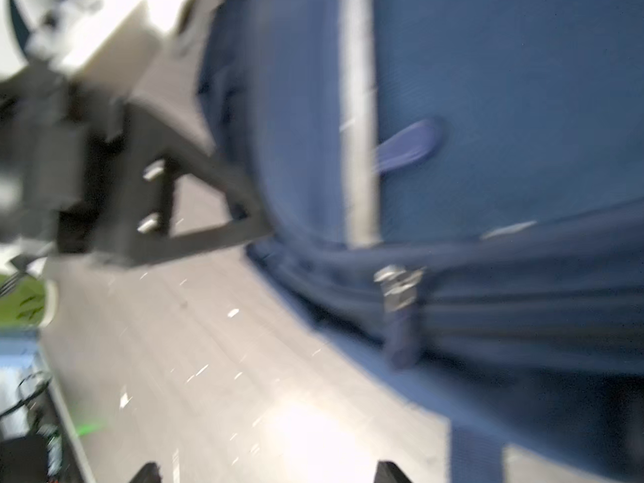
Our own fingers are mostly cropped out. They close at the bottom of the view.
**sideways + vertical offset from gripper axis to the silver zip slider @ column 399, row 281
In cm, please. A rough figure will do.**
Right by 4 centimeters; up by 4 centimeters.

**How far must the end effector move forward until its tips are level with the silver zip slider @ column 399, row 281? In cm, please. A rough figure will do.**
4 centimeters.

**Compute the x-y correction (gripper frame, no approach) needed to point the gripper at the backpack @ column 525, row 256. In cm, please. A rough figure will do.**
Right by 7 centimeters; up by 5 centimeters.

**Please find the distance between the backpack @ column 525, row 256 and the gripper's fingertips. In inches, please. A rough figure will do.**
4 inches.

